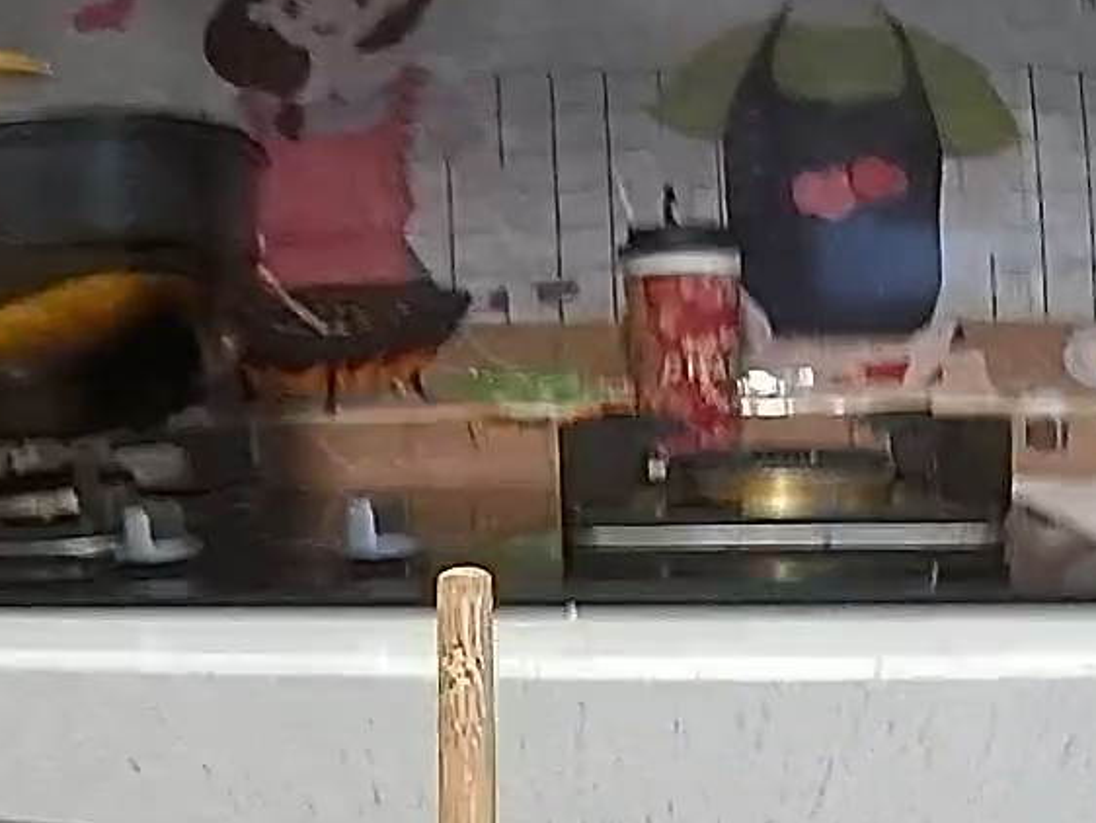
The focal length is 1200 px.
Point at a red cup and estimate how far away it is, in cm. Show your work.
Position in the image: (683, 352)
Opposite edges: (621, 322), (743, 314)
Apparent size = √((743 - 621)² + (322 - 314)²) = 122 px
Real size ≈ 8.2 cm
Distance from the camera = focal length × real size / apparent size = 1200 × 8.2 / 122 = 80.7 cm
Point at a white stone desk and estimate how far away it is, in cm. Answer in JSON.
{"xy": [861, 712], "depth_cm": 28.2}
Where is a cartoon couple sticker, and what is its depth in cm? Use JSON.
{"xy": [839, 129], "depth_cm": 79.0}
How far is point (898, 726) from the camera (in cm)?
28.1
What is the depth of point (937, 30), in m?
0.759
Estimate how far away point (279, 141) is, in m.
0.884
